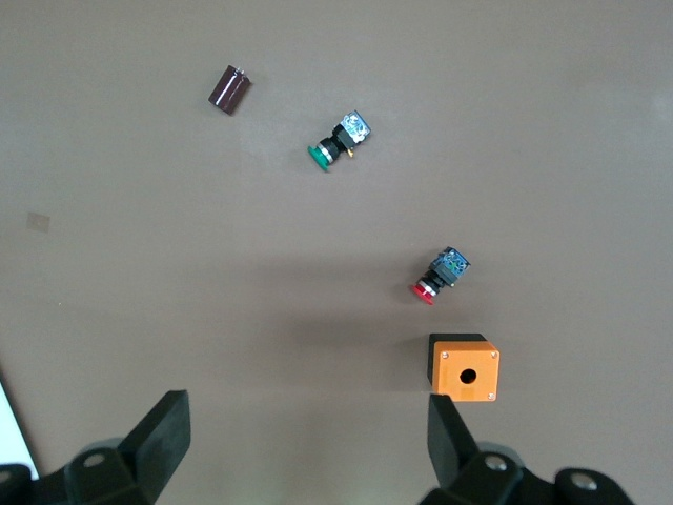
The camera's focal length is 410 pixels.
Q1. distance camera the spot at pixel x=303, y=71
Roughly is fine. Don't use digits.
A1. fifty-two centimetres

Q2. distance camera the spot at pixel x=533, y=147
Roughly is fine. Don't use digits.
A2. fifty-four centimetres

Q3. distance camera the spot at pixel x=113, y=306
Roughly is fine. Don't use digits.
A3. fifty-seven centimetres

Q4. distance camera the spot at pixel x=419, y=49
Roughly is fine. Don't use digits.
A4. fifty-one centimetres

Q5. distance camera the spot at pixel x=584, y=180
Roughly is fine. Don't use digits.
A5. fifty-four centimetres

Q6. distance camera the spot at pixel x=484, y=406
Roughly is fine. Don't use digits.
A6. sixty centimetres

